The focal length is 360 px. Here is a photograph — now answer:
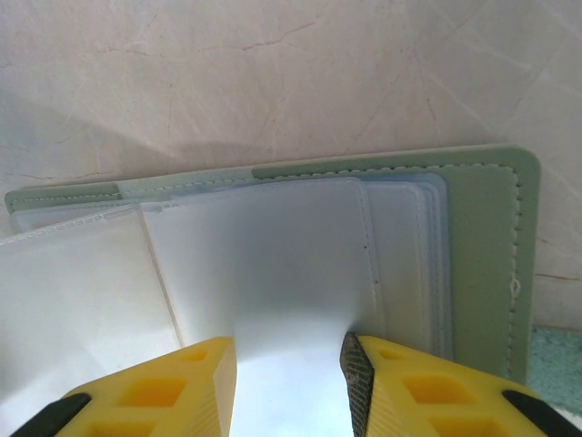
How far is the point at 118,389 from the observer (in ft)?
0.21

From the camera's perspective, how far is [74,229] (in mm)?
110

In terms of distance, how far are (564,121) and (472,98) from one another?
0.02m

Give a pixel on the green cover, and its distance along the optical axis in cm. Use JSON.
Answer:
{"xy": [482, 246], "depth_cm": 7.4}

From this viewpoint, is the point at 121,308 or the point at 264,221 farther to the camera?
the point at 121,308

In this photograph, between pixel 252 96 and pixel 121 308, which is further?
pixel 121 308

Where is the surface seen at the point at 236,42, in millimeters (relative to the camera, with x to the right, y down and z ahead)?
(-11, -39, 78)

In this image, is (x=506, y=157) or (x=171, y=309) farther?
(x=171, y=309)

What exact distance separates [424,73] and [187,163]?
61 millimetres

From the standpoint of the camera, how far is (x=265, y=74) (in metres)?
0.08

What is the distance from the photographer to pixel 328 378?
0.10 metres

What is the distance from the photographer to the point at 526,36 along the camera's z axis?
0.06 metres

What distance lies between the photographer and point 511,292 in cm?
7.5

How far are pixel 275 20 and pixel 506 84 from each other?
0.152 ft

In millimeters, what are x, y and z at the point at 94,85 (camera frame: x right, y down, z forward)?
(-53, -37, 97)

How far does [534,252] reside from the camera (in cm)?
7.1

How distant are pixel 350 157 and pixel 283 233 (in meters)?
0.02

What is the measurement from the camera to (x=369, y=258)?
0.262 ft
